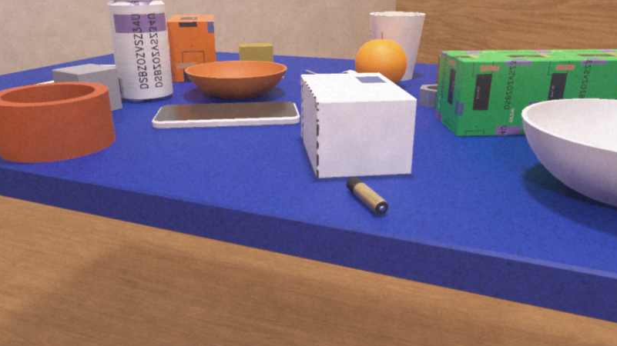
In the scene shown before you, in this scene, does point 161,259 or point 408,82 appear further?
point 161,259

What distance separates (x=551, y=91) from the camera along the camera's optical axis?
46.6cm

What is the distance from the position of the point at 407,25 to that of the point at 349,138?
386mm

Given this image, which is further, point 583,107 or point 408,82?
point 408,82

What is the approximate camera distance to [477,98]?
46.4 centimetres

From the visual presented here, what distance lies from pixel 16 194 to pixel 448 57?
41.3cm

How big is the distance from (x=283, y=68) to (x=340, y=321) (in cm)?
84.6

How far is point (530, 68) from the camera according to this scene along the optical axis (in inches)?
17.98

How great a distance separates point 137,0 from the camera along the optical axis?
1.847ft

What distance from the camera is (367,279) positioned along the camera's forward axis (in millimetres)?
1476

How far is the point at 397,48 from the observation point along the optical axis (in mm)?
650

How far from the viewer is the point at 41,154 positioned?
1.344ft

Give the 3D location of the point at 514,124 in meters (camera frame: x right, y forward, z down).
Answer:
(0.198, 0.476, -0.047)

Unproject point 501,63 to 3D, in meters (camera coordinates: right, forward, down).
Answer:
(0.177, 0.453, -0.100)

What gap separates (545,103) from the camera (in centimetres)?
39.6

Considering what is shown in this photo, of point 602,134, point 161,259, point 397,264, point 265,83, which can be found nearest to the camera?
point 397,264

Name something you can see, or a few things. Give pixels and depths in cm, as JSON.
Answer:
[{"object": "box", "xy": [190, 43], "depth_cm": 70.7}, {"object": "battery", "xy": [367, 196], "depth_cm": 32.6}]

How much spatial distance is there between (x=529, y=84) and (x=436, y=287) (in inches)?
42.32
